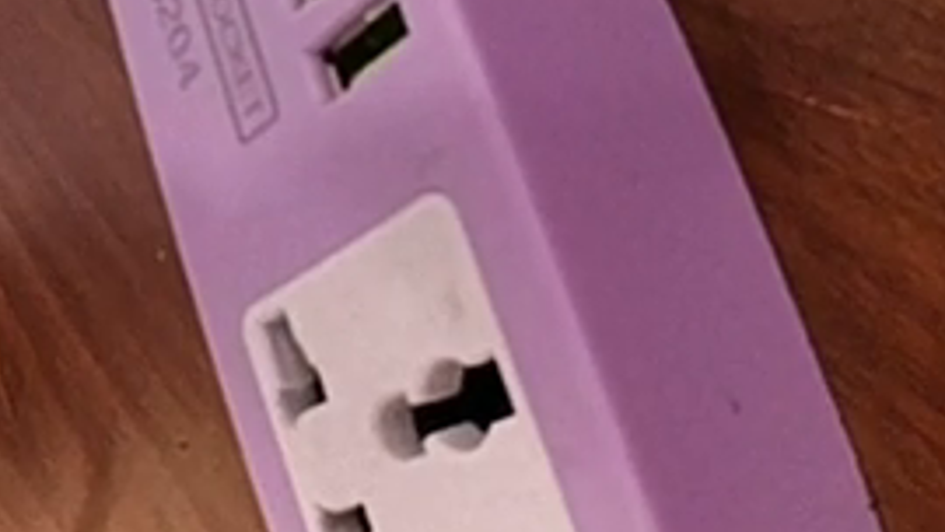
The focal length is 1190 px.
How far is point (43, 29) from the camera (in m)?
0.21
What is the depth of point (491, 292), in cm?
9.4
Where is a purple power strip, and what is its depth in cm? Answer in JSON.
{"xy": [554, 467], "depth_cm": 9.0}
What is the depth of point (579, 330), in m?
0.09
